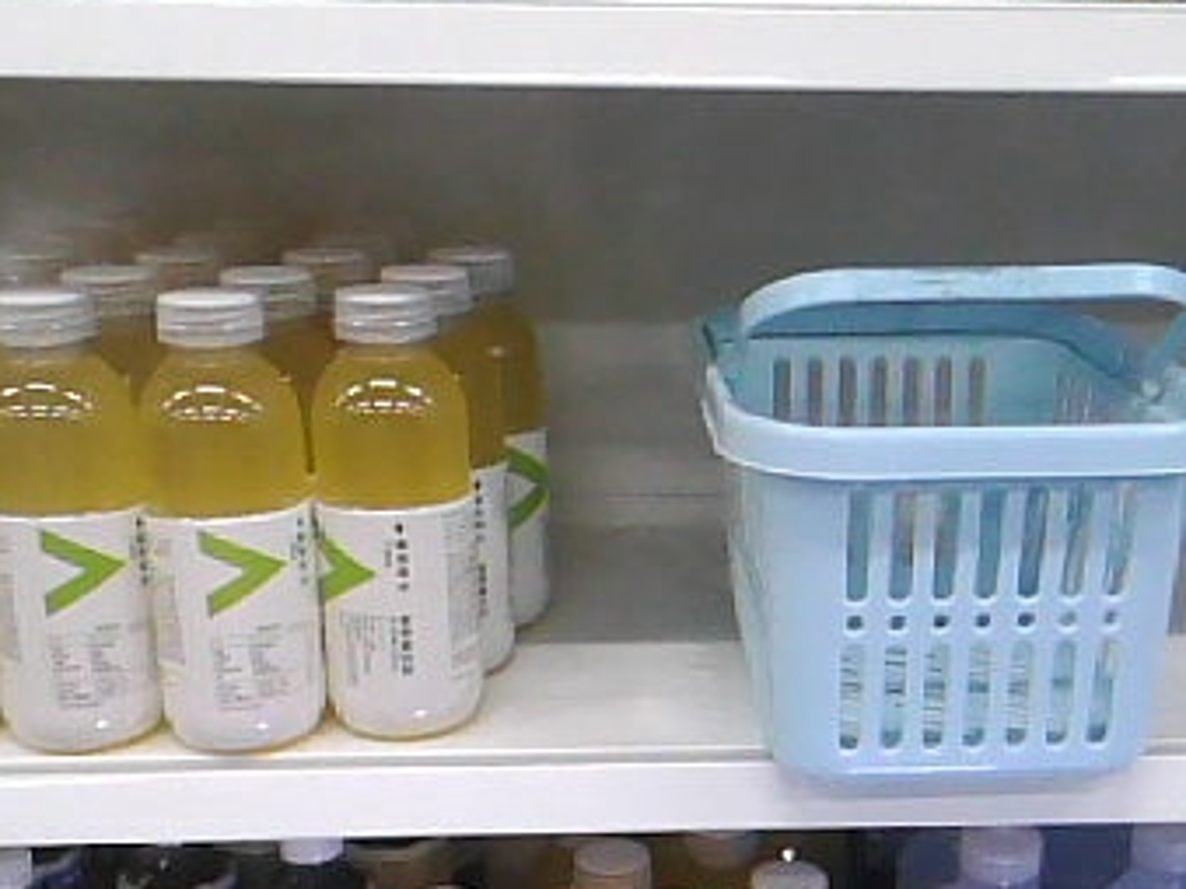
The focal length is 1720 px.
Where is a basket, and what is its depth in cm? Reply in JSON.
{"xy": [956, 453], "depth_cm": 60.9}
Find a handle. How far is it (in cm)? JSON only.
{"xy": [1002, 285], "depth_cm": 62.4}
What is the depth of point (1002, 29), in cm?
62.0
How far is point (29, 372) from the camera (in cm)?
66.8
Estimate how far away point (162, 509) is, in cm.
68.0
